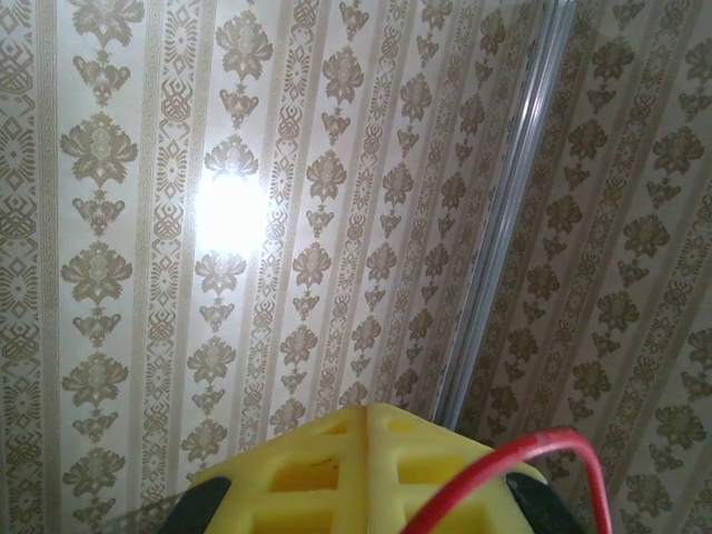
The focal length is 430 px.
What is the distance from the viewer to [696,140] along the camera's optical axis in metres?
0.644

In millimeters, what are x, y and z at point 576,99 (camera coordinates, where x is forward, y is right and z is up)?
(775, 392, 303)

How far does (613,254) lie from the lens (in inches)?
29.12

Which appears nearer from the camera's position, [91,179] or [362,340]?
[91,179]

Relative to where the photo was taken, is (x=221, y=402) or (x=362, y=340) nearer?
(x=221, y=402)

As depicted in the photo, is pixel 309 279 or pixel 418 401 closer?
pixel 309 279

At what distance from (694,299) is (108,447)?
85.9cm

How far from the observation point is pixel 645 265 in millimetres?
702

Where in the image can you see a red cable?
(556,438)

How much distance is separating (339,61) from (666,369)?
2.243 ft

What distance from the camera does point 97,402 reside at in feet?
1.716

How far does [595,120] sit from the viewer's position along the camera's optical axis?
752 mm

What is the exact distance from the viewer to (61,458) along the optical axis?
518 mm

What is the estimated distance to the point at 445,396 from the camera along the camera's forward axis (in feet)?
3.277

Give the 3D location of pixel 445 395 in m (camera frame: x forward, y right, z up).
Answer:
(0.998, 0.198, -0.295)

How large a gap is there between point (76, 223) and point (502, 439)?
2.854 feet

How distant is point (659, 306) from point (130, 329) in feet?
2.548

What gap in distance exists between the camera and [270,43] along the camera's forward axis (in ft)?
1.670
